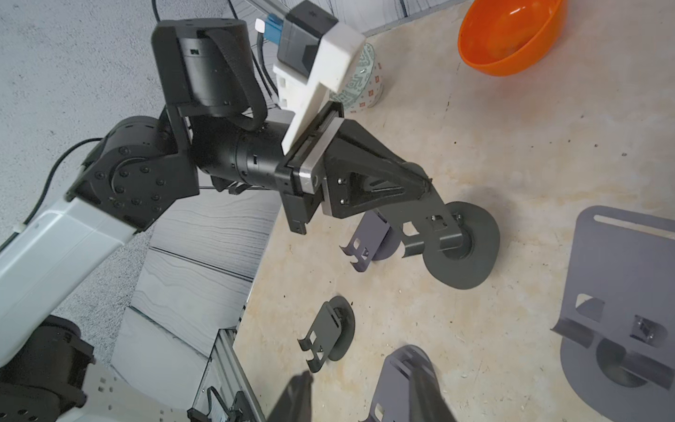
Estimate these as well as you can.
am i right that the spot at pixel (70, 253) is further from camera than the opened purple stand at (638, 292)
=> yes
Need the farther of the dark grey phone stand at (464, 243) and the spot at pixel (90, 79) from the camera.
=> the spot at pixel (90, 79)
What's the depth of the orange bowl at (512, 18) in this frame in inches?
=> approx. 13.3 inches
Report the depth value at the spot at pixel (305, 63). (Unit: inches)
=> approx. 7.4 inches
